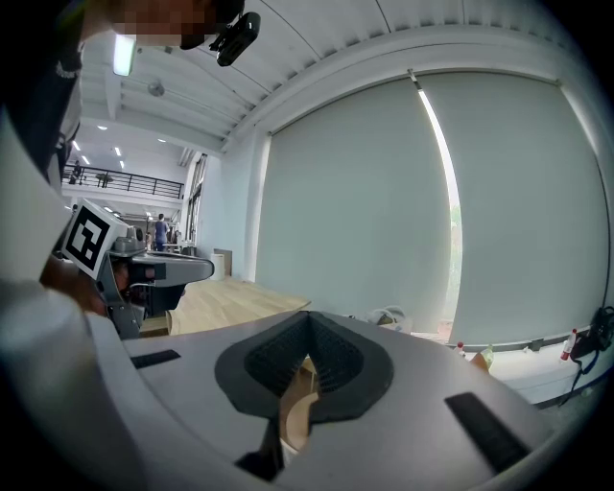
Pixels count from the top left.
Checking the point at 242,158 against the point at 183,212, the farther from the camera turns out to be the point at 183,212.
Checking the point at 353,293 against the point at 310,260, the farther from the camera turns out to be the point at 310,260.
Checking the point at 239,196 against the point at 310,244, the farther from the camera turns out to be the point at 239,196.
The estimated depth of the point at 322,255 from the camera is 119 cm.
